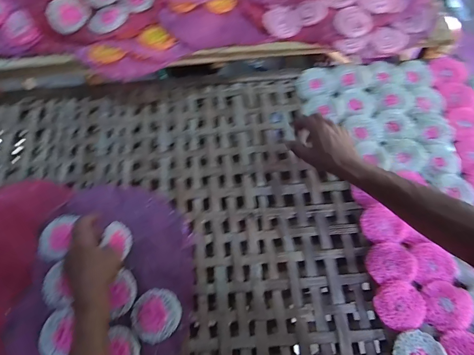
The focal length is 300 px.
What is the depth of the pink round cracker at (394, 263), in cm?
53.2
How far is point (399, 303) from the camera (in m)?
0.51
